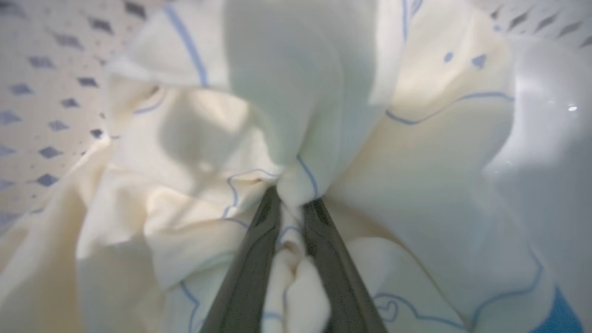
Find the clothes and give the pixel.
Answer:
(416, 176)

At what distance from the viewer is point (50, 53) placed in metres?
0.091

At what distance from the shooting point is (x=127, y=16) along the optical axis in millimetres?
88

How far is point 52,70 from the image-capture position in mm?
96

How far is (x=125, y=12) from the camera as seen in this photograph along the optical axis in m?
0.086

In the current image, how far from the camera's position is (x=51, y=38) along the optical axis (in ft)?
0.283

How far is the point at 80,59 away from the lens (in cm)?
9.6
